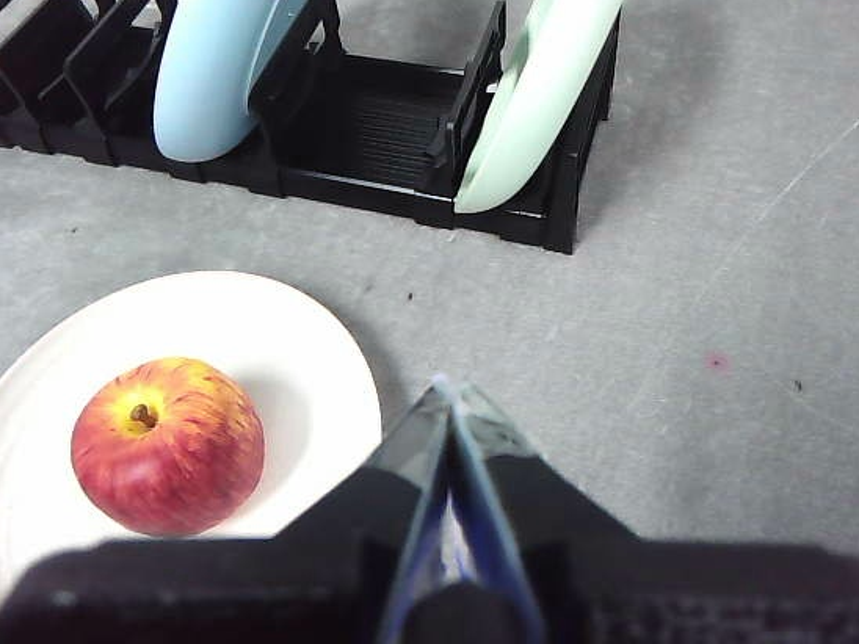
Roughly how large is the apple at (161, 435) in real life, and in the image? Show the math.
Real size ≈ 7.1 cm
Edge pixels: (130, 372), (208, 528)
Size in the image = √((208 − 130)² + (528 − 372)²) = 174 px
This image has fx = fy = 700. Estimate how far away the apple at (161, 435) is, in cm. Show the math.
Depth = focal length × real size ÷ size in the image = 700 × 7.1 ÷ 174 = 28.6 cm
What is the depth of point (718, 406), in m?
0.332
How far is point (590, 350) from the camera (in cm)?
35.5
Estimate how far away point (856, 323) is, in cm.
34.8
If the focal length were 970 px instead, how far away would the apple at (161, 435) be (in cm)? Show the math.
Depth = focal length × real size ÷ size in the image = 970 × 7.1 ÷ 174 = 39.6 cm
